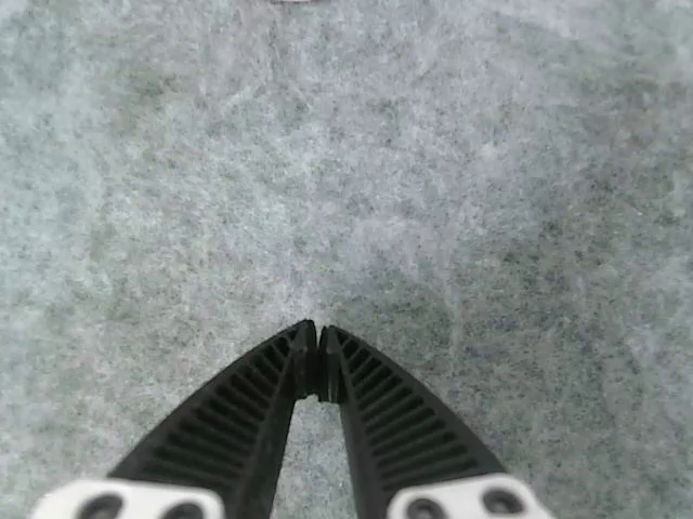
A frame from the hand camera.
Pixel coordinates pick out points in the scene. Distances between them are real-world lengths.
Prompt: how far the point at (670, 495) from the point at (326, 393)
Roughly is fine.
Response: 0.10 m

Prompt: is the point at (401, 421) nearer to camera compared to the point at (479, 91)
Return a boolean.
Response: True

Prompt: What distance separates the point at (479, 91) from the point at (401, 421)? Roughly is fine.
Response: 0.10 m

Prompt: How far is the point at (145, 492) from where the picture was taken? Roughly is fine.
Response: 0.07 m

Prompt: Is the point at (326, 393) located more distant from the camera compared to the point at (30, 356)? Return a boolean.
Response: False

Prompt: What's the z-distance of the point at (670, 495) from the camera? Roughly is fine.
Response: 0.13 m

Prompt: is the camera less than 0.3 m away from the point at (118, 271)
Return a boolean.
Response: True

